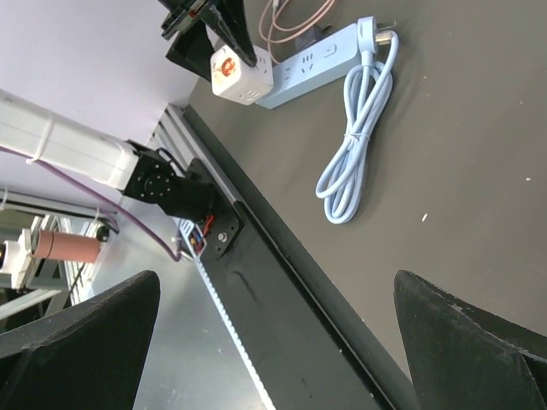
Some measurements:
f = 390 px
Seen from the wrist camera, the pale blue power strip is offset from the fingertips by 2.0 in right.
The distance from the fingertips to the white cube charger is 15.0 in.
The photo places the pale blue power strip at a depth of 18.0 in.
